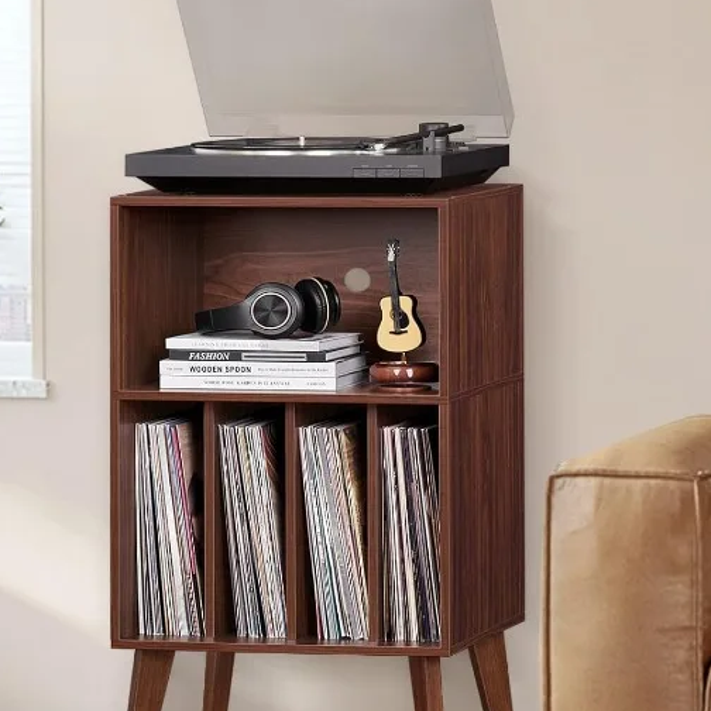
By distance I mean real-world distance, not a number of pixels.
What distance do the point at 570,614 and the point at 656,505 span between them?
0.22 m

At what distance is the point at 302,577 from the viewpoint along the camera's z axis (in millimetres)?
6315

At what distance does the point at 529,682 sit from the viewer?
274 inches

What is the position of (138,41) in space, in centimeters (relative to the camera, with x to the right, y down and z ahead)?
(-45, -65, 705)

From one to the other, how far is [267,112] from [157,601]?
1.12m

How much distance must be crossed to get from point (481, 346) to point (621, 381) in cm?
52

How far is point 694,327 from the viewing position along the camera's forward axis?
6.80 m

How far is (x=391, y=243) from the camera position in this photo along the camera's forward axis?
21.3ft

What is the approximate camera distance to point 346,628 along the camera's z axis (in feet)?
20.6

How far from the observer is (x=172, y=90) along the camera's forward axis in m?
7.04

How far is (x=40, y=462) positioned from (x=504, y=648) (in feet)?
3.70

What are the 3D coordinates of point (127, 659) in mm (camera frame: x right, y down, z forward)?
(-479, 639, 7178)

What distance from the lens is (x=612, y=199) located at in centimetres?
682

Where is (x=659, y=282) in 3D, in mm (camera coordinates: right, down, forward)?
(606, -145, 6807)

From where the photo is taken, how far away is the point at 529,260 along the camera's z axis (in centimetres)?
688

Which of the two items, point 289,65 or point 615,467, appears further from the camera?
point 289,65

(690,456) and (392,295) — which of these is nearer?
(690,456)

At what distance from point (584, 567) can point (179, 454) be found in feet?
4.21

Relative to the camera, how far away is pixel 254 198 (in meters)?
6.31

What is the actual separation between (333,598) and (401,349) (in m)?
0.49
